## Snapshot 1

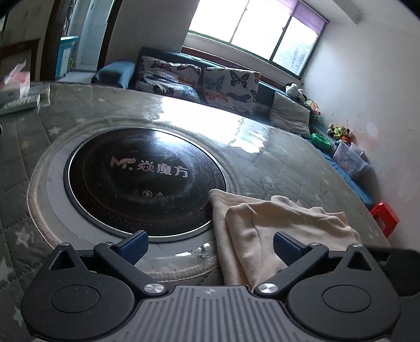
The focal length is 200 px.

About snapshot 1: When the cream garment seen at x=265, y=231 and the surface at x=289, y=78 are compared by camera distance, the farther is the surface at x=289, y=78.
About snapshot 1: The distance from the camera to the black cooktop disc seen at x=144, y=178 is 24.3 centimetres.
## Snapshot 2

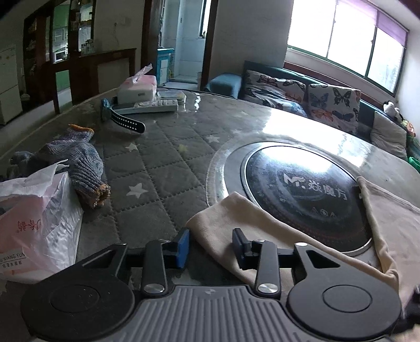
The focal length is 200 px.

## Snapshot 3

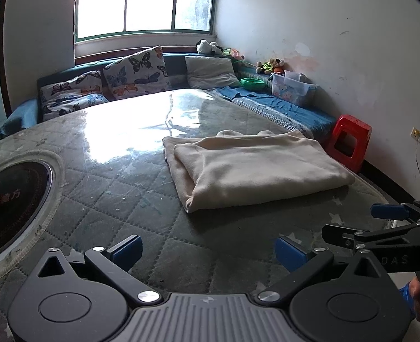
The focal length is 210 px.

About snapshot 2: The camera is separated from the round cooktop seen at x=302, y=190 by 25.4 centimetres.
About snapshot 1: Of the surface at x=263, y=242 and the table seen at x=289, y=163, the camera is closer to the surface at x=263, y=242.
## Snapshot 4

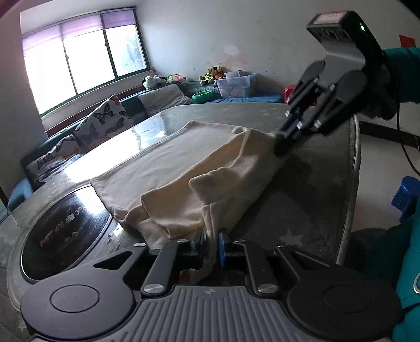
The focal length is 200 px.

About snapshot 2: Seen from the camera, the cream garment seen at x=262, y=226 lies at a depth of 19.3 centimetres.
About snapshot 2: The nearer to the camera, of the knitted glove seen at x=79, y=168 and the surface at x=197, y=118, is the knitted glove seen at x=79, y=168.
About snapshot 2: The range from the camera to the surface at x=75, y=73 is 190.8 centimetres.
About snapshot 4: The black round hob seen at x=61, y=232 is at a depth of 23.7 centimetres.
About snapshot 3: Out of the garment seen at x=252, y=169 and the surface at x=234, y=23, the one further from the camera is the surface at x=234, y=23.
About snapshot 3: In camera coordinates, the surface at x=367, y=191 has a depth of 29.9 centimetres.
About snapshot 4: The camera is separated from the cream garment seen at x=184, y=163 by 30.2 centimetres.
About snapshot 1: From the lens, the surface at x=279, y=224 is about 23.6 centimetres away.
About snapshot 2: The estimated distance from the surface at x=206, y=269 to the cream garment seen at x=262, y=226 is 7.5 centimetres.
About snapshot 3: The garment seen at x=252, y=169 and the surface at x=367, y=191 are 24.0 centimetres apart.
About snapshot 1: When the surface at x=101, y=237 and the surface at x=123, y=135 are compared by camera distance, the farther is the surface at x=123, y=135.
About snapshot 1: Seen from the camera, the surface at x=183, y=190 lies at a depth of 25.4 centimetres.
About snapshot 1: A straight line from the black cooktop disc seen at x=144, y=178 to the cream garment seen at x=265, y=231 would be 16.4 centimetres long.
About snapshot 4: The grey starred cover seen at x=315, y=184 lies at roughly 20.4 centimetres from the camera.
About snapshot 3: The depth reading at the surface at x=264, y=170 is 27.3 centimetres.
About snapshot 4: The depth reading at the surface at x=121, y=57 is 241.9 centimetres.
